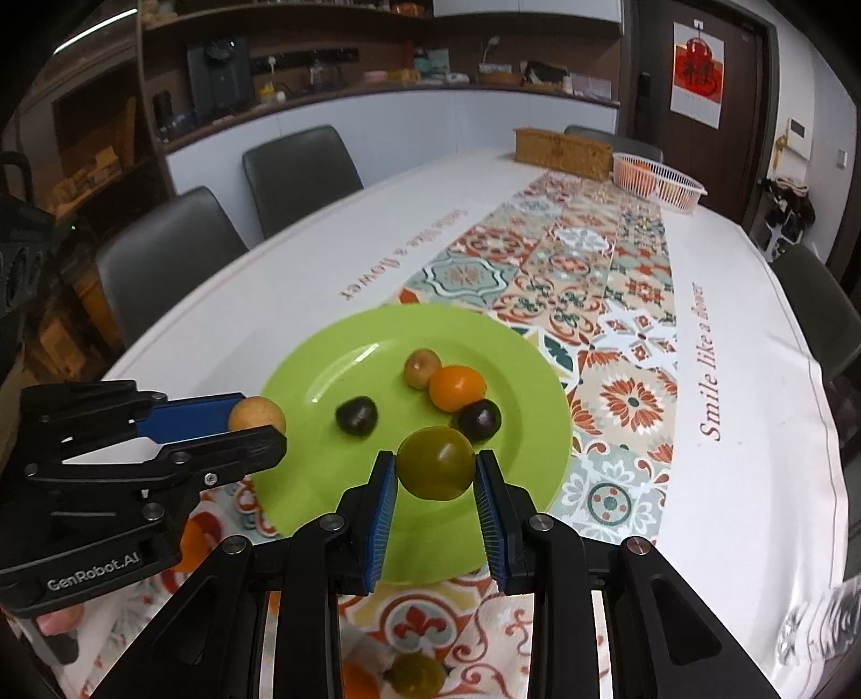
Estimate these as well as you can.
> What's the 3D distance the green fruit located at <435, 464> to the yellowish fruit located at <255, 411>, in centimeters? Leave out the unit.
8.2
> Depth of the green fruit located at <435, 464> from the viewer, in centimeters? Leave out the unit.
10.7
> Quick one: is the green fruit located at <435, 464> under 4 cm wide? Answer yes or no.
yes
